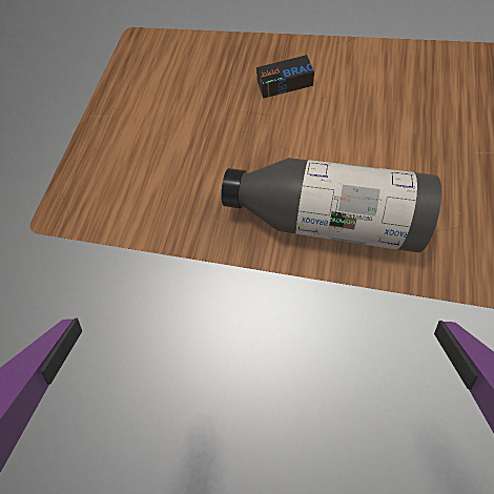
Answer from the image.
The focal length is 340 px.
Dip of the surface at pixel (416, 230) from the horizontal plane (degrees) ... 56 degrees
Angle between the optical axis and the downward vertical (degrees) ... 24 degrees
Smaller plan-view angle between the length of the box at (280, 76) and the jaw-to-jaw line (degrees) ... 13 degrees
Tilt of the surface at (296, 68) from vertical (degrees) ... 89 degrees
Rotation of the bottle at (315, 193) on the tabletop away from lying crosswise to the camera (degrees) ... 13 degrees
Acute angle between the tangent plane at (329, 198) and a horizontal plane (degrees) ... 27 degrees
